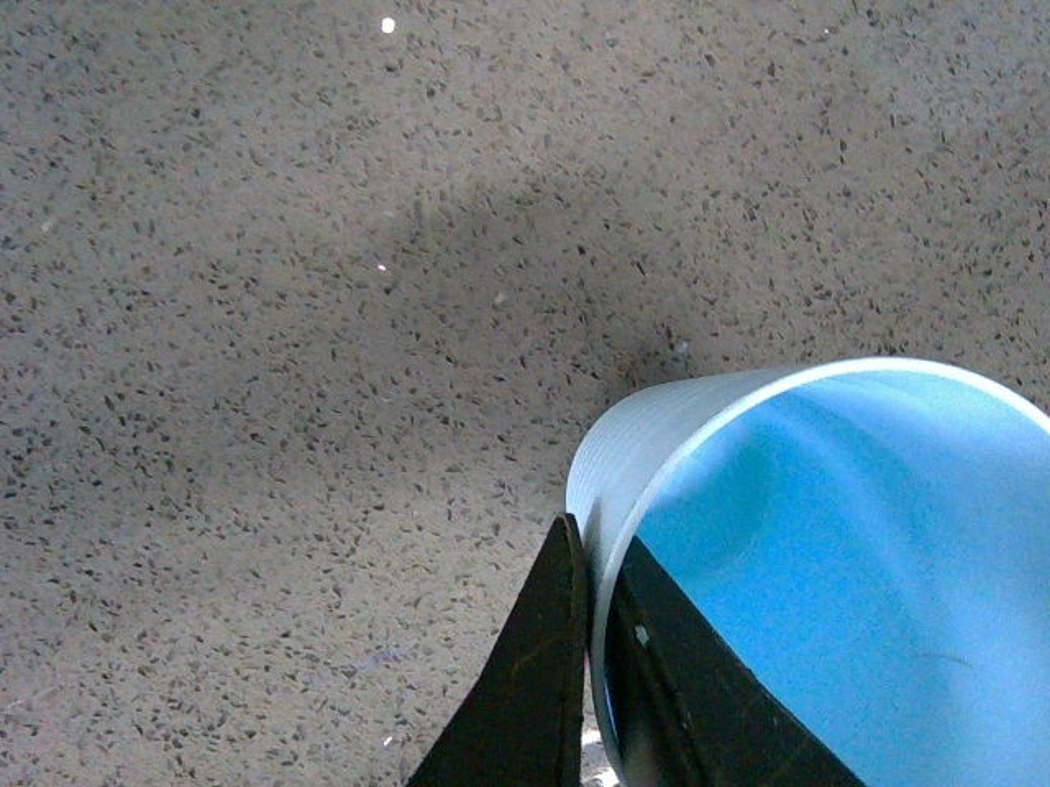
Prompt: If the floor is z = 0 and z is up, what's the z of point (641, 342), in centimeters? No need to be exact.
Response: About 0 cm.

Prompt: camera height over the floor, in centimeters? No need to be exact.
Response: About 18 cm.

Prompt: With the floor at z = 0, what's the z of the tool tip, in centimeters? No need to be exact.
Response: About 8 cm.

